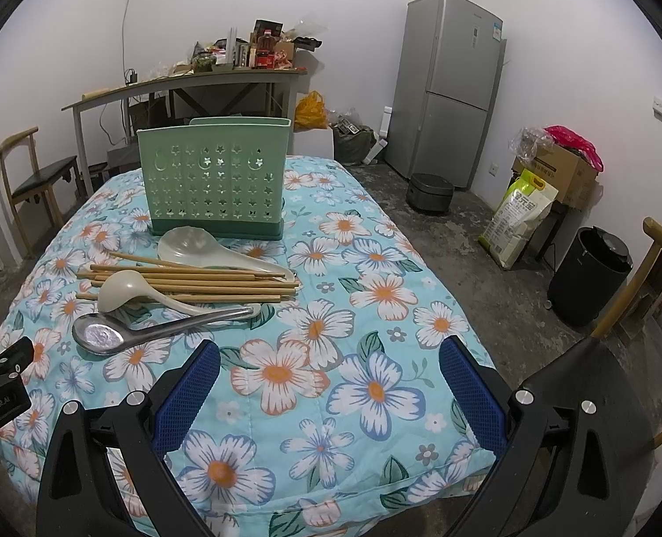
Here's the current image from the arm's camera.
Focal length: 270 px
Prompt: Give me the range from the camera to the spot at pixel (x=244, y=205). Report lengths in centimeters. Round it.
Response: Approximately 30 centimeters

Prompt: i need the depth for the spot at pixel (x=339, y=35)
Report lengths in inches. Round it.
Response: Approximately 64 inches

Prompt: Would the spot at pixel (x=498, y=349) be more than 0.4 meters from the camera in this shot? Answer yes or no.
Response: Yes

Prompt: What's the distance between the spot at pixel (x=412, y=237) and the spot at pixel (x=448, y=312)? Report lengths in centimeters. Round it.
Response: Approximately 115 centimeters

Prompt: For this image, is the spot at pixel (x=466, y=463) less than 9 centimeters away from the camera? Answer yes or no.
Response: No

